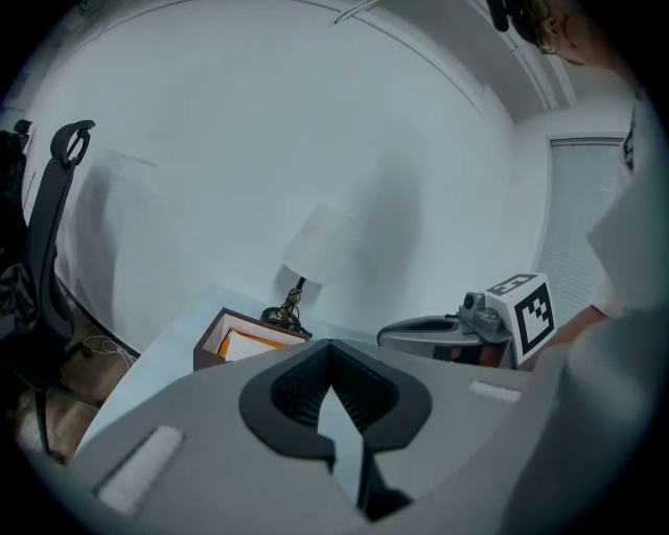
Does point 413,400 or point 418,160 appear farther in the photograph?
point 418,160

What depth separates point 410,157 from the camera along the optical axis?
0.49 m

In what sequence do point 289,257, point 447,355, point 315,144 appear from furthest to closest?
point 315,144
point 289,257
point 447,355

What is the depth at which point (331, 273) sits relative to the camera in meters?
0.39

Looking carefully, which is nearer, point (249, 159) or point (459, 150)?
point (249, 159)

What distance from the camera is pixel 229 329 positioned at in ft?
0.91

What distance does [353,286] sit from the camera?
588 mm

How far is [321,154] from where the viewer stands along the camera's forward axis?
43.8cm

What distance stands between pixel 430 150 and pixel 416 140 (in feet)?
0.25

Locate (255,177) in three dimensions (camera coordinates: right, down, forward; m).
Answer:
(-0.239, -0.274, 0.416)

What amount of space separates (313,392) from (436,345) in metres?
0.12

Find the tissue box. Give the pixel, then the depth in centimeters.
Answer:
(247, 340), 25.2 centimeters

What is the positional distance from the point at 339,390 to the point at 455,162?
2.937 feet

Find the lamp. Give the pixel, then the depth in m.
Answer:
[317, 247], 0.354 m

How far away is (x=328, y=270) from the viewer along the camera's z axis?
37.8 cm

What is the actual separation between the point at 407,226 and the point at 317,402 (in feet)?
2.02

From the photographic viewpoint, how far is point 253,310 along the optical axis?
465 millimetres

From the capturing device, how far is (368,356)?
7.8 centimetres

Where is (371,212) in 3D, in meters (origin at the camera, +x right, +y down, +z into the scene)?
(0.132, -0.188, 0.525)
